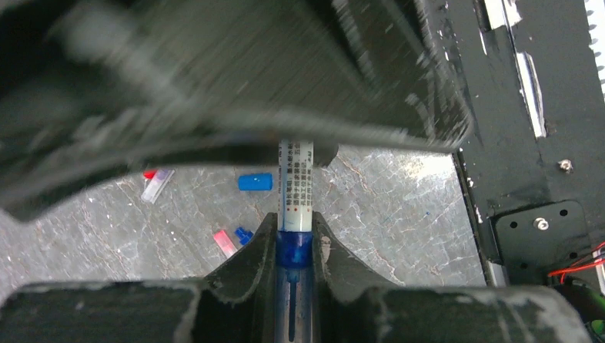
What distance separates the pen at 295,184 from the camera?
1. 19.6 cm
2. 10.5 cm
2. 10.5 cm
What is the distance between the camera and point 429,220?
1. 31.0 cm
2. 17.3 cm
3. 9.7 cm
1. 31.0 cm
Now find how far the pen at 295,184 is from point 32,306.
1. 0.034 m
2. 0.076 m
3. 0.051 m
2. 0.076 m
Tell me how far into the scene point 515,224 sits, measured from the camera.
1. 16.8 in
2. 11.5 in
2. 11.5 in
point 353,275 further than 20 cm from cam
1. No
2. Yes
1. No
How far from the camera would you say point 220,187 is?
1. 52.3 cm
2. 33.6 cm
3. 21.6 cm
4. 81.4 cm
2. 33.6 cm
